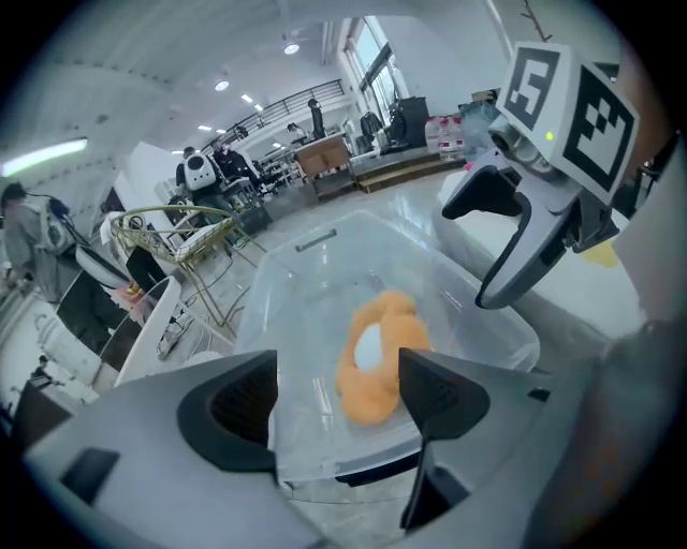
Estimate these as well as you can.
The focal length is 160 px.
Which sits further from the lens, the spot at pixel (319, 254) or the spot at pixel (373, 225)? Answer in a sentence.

My answer is the spot at pixel (319, 254).

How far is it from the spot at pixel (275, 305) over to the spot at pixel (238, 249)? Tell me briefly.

Roughly 193.5 centimetres.

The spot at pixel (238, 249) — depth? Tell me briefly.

Roughly 198.2 centimetres from the viewpoint.

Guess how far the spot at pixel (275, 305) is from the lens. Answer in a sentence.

That's 49.4 centimetres.

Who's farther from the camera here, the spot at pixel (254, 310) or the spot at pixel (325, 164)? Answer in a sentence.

It's the spot at pixel (325, 164).

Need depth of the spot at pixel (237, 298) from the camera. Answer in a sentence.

The spot at pixel (237, 298) sits about 101.9 centimetres away.

